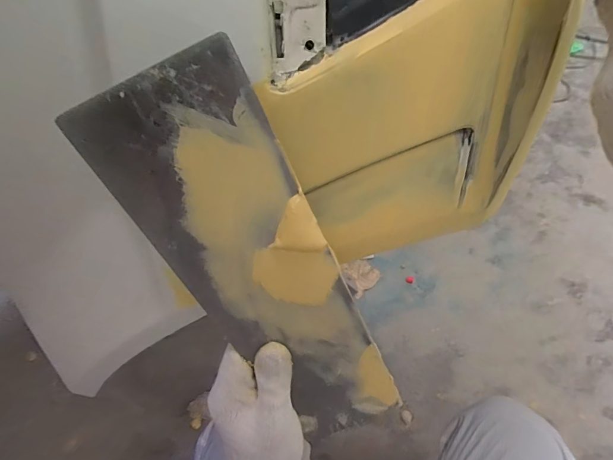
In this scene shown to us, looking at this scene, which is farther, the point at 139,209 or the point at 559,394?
the point at 559,394

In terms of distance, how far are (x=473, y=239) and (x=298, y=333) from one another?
1.06m

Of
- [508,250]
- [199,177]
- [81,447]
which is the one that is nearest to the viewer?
[199,177]

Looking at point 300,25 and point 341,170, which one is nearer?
point 300,25

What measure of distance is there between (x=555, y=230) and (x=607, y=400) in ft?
1.76

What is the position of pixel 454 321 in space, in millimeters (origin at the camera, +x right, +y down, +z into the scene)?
(416, 258, 1029)

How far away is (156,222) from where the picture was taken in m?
0.22

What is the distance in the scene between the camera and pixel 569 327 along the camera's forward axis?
1003 millimetres

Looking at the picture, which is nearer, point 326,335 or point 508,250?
point 326,335

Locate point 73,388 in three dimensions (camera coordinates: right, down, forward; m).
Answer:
(-0.252, 0.172, 0.398)

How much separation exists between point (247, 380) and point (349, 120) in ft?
0.69

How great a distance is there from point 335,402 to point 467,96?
0.28 metres

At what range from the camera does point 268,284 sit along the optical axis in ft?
0.83

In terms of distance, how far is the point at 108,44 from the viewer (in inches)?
8.21

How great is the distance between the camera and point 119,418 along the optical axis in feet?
2.87

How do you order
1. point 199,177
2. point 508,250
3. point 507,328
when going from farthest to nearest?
point 508,250, point 507,328, point 199,177

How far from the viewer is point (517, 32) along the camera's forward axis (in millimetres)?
248

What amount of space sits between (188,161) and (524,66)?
237mm

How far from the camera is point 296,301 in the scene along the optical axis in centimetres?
26.4

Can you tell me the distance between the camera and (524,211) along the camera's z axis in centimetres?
126.9

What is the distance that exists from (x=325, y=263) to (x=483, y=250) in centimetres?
106.0

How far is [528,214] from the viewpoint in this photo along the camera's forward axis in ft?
4.14

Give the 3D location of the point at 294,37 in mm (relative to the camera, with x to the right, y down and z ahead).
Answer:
(-7, -121, 229)
